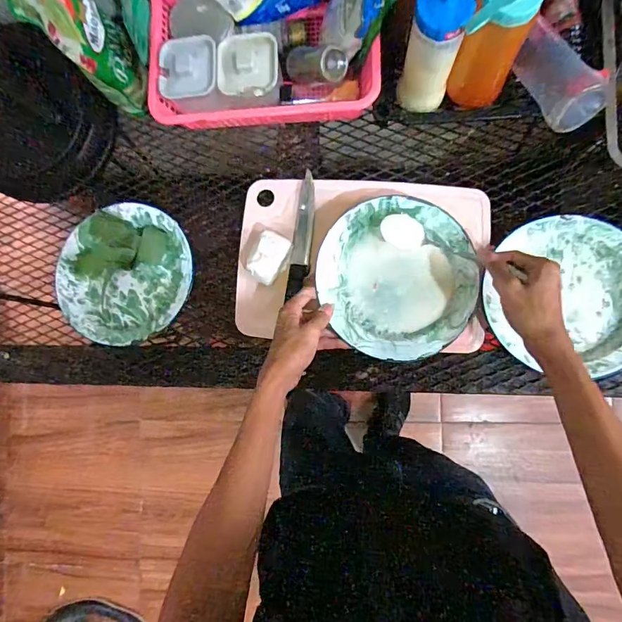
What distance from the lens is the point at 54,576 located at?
1.606 meters

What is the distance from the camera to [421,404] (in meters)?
1.304

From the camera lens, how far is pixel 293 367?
1.567 ft

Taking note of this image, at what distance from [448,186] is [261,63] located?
304mm

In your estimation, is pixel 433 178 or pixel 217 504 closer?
pixel 217 504

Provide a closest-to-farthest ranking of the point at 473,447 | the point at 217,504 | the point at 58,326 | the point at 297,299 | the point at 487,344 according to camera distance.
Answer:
the point at 217,504 → the point at 297,299 → the point at 487,344 → the point at 58,326 → the point at 473,447

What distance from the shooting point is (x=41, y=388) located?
4.987 feet

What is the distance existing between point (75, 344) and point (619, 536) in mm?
694

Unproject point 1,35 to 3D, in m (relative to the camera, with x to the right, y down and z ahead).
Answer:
(-0.448, -0.398, 0.599)

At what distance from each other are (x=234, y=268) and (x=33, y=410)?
4.418 ft

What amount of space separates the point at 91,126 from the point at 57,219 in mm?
159

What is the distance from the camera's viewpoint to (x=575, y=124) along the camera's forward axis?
520 millimetres

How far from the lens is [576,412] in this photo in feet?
1.232

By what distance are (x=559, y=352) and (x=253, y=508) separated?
13.04 inches

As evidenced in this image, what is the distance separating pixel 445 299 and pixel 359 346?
0.135 m

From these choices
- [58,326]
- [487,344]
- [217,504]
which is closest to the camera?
[217,504]

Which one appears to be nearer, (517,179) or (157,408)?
(517,179)

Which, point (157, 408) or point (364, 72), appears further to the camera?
point (157, 408)

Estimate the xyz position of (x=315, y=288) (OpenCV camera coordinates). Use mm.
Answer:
(6, -30, 539)

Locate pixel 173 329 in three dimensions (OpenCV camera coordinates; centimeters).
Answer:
(-20.0, 2.7, 60.3)

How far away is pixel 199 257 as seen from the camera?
23.81 inches

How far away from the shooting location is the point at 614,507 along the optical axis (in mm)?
338

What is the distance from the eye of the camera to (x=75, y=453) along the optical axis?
4.734 ft
